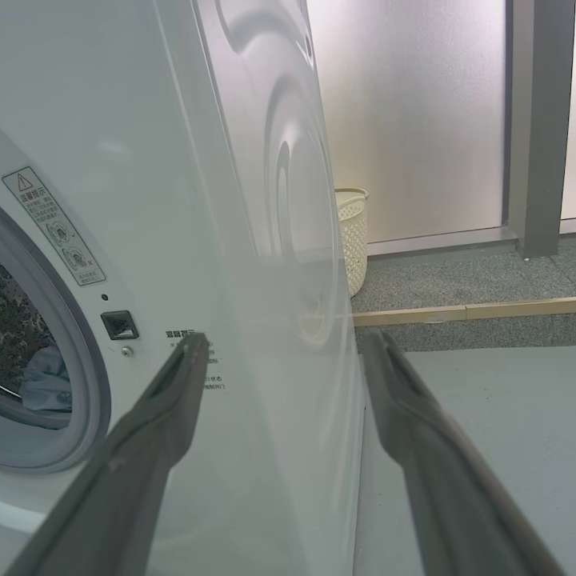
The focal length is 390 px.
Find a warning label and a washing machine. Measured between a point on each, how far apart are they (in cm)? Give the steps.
Warning label: pixel (22, 181), depth ≈ 24.9 cm
Washing machine: pixel (54, 189), depth ≈ 24.6 cm
Gap across the image ≈ 2.4 cm
Depth gap = 24.9 − 24.6 = 0.3 cm
Distance = √(gap across the image² + depth gap²) = √(2.4² + 0.3²) = 2.4 cm
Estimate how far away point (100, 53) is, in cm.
18.9
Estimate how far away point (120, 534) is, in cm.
6.1
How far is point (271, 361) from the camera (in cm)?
29.2
